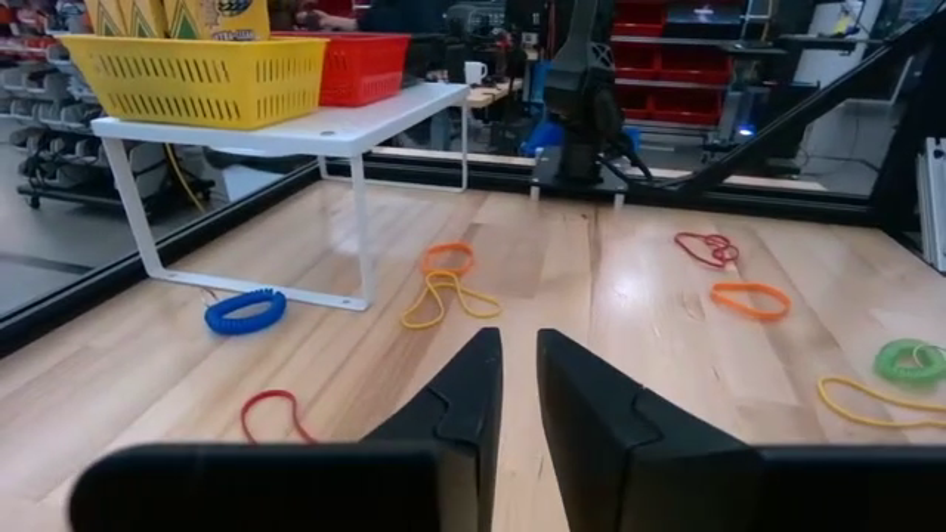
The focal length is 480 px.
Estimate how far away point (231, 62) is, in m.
0.302
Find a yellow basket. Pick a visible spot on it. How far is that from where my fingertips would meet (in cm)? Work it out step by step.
Where the fingertips would meet: at (521, 353), depth: about 11.0 cm
Yellow basket: at (228, 86), depth: about 31.2 cm
Forward = object depth - fingertip depth = 31.2 - 11.0 = 20.2 cm
Right of the fingertips: about -17.3 cm
Down from the fingertips: about -14.0 cm
Straight-line distance = sqrt(forward^2 + right^2 + down^2) = sqrt(20.2^2 + (-17.3)^2 + (-14.0)^2) = 30.1 cm
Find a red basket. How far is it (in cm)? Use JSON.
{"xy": [365, 56], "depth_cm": 41.3}
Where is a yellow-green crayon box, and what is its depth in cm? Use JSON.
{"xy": [145, 21], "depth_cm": 31.8}
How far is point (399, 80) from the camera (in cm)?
49.6
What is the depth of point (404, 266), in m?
0.454
